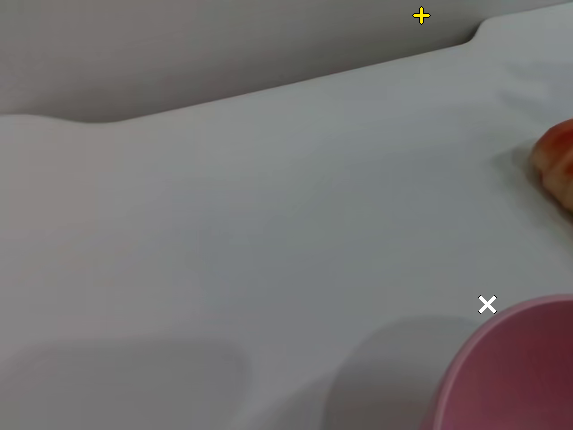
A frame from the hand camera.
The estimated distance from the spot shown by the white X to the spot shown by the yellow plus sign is 25.6cm.
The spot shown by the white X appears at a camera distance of 30.7cm.
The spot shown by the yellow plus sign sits 44.8cm from the camera.
